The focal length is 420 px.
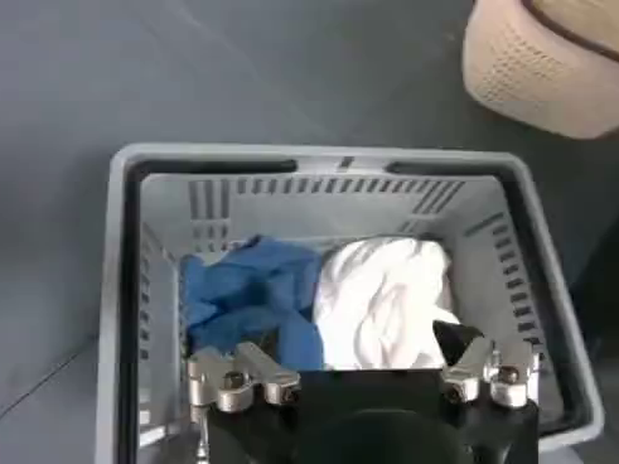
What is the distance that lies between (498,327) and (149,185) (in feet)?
1.37

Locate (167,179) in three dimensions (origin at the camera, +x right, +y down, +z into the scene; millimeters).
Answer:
(-135, -50, 406)

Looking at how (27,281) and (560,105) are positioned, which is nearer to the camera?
(27,281)

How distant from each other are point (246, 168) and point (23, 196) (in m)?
0.31

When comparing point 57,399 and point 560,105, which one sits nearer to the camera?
point 57,399

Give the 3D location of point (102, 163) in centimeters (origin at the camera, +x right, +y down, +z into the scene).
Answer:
(-27.2, -9.1, 56.9)

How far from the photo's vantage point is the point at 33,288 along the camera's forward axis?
0.50m

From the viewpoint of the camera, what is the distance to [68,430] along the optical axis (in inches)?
17.93

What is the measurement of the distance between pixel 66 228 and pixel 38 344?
5.44 inches

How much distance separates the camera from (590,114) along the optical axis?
0.71 m

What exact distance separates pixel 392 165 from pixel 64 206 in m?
0.41

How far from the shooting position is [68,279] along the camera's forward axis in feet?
1.67

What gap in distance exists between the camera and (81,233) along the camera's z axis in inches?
20.89

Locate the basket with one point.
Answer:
(318, 156)

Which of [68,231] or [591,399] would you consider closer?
[591,399]

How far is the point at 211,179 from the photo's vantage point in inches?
16.49

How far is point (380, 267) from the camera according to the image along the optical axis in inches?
21.40

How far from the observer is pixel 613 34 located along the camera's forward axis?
0.76 m
